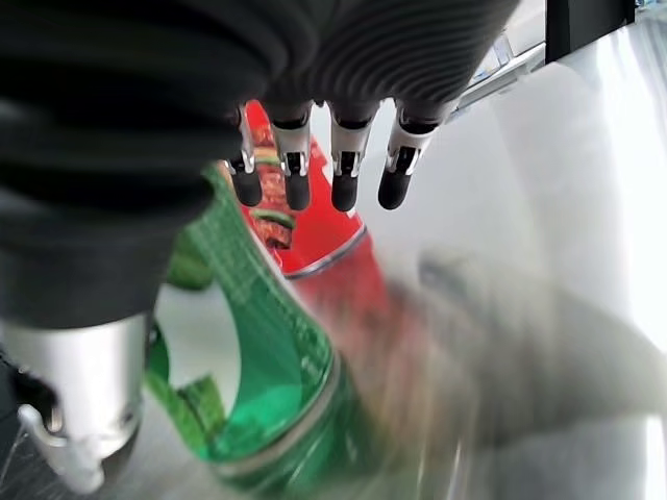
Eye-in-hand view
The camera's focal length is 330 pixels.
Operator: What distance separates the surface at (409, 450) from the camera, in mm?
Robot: roughly 127 mm
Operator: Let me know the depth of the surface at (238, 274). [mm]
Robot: roughly 141 mm
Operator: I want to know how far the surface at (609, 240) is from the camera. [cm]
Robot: roughly 15.3 cm
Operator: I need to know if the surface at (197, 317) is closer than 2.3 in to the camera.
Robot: no
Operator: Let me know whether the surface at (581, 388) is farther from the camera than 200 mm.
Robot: no
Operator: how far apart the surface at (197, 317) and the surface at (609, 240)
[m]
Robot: roughly 0.188 m
